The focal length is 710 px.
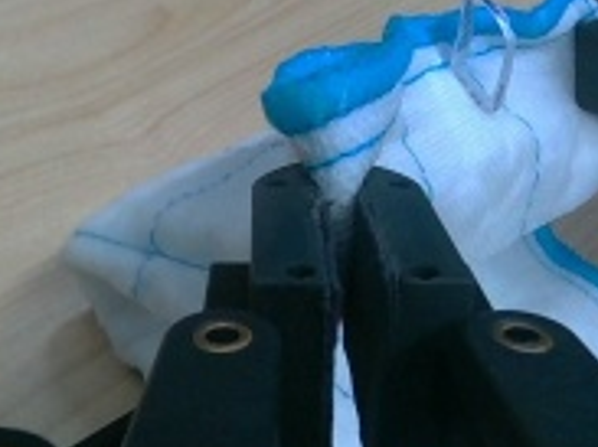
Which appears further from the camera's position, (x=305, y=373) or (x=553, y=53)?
(x=553, y=53)

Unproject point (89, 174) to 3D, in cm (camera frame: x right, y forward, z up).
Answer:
(-6.1, 20.2, 1.4)

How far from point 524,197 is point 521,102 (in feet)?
0.066

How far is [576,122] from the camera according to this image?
0.164m

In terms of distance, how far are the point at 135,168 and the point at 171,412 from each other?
155 millimetres

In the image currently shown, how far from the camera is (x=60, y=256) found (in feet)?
0.601

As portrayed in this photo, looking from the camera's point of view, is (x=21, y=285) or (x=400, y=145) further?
(x=21, y=285)

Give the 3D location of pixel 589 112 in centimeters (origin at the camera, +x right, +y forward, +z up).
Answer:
(6.7, 16.7, 2.6)

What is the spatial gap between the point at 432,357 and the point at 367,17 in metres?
0.234

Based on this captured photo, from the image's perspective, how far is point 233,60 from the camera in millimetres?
250

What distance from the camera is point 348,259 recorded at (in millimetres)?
95

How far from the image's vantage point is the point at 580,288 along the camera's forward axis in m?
0.218

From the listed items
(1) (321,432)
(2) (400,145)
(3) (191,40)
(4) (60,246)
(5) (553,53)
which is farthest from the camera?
(3) (191,40)

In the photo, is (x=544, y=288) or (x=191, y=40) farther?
(x=191, y=40)

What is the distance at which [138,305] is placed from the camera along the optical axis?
159 millimetres

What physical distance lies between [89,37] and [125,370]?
0.124m

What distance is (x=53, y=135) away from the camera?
0.681ft

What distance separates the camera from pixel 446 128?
12.1 cm

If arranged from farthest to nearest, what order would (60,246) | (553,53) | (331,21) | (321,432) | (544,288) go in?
(331,21)
(544,288)
(60,246)
(553,53)
(321,432)

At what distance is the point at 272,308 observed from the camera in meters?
0.077

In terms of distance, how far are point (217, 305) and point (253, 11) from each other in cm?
20.9

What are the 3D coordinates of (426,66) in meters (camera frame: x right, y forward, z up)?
(0.021, 0.119, 0.026)

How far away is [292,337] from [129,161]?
5.68 inches
